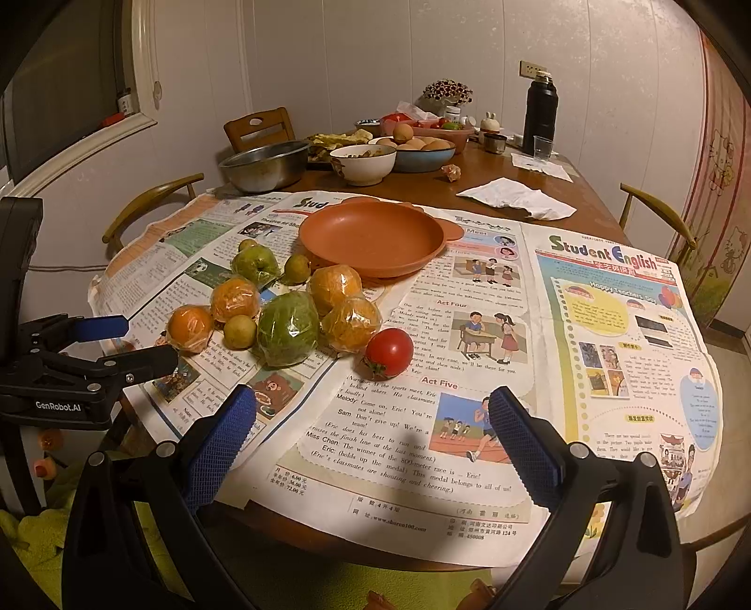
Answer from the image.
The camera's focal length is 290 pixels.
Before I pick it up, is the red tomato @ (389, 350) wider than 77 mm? no
